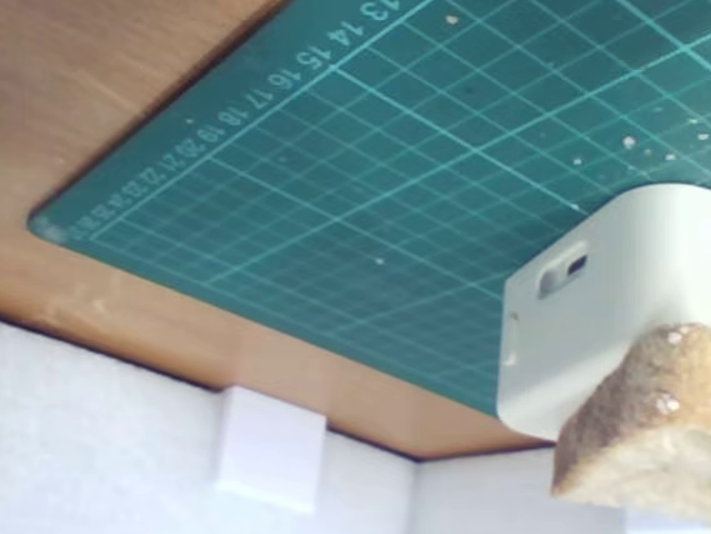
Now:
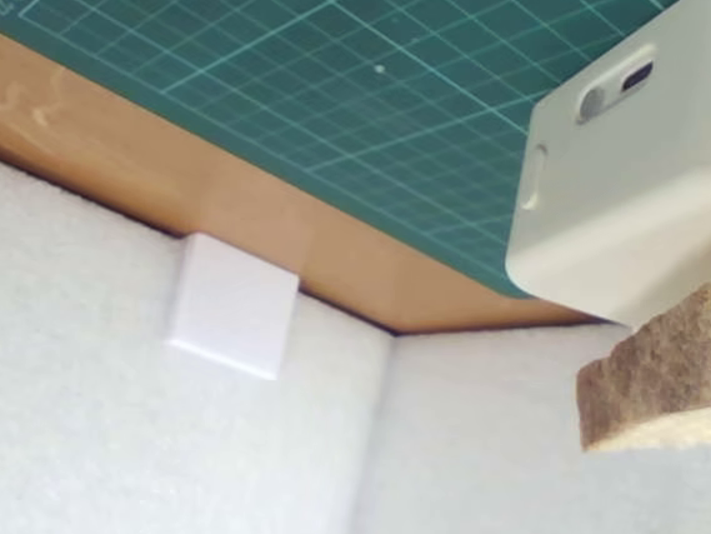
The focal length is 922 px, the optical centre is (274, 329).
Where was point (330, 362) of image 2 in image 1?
[360, 490]
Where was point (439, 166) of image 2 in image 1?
[436, 326]
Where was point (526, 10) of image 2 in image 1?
[487, 219]
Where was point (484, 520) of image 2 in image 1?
out of view
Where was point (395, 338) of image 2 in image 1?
[417, 464]
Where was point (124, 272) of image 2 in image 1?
[173, 426]
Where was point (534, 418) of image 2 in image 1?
[549, 530]
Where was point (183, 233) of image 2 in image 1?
[221, 387]
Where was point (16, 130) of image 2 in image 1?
[79, 316]
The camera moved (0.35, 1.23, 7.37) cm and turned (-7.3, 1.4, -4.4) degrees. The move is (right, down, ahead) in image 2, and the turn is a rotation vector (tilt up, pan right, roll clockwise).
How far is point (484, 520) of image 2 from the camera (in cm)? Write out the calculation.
In image 1: out of view, so can't triangulate
Estimated depth ≈ 53.6 cm
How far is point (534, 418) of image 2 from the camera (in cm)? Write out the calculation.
In image 1: (549, 530)
Lens distortion: small
Without the rotation = (549, 530) rotated by (7.3, -1.4, 4.4) degrees = (508, 428)
Parallax in x = 508 − 534 = -26 px
Pixels from centre = 508 − 274 = 234 px
Depth = (focal length × move right − pixels from centre × move ahead) ÷ parallax = (922 × 0.35 − 234 × 7.37) ÷ (-26) = (322.7 − 1724.58) ÷ (-26) = -1401.88 ÷ (-26) = 53.9 cm
